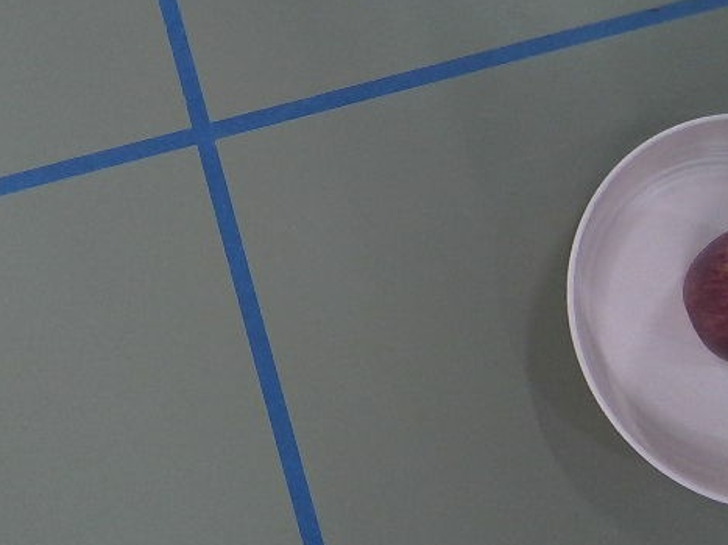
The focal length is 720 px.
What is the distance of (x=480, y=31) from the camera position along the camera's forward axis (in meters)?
0.41

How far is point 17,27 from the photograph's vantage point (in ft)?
1.28

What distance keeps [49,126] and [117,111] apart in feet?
0.12

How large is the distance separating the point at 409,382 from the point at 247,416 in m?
0.09

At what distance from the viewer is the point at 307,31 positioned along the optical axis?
0.40m

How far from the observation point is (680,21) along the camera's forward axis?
42.2 cm

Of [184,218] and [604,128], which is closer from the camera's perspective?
[184,218]

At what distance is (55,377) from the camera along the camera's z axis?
0.37 meters

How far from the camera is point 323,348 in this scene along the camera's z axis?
1.258 feet

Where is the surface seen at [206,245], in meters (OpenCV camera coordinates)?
(-0.085, -0.015, 0.384)

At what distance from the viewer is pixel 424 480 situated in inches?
14.95

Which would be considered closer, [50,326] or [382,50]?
[50,326]

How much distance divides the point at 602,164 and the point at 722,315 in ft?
0.35

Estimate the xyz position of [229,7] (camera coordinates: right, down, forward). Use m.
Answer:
(-0.076, -0.150, 0.401)

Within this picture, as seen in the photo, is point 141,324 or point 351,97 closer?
point 141,324

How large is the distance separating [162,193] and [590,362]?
0.785 ft

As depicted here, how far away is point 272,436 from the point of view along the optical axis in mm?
376

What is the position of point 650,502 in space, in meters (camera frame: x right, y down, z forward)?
(0.148, 0.119, 0.388)

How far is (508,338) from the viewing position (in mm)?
392

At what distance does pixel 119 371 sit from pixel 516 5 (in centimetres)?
30.0

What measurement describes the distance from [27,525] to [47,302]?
113 mm
